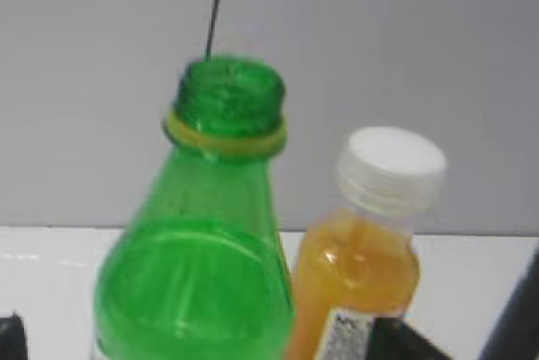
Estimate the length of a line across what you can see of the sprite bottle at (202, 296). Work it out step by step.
Real size ~ 5.8 cm
Opposite edges: (94, 287), (292, 304)
Size in the image = sqrt((292 - 94)**2 + (304 - 287)**2) = 199 px
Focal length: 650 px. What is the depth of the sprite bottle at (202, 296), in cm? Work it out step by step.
Distance from the camera = focal length * real size / size in the image = 650 * 5.8 / 199 = 18.9 cm
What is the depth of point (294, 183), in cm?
48.4
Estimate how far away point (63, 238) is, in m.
0.474
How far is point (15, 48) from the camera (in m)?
0.402
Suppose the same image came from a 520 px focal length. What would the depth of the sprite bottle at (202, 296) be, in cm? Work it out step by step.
Distance from the camera = focal length * real size / size in the image = 520 * 5.8 / 199 = 15.2 cm
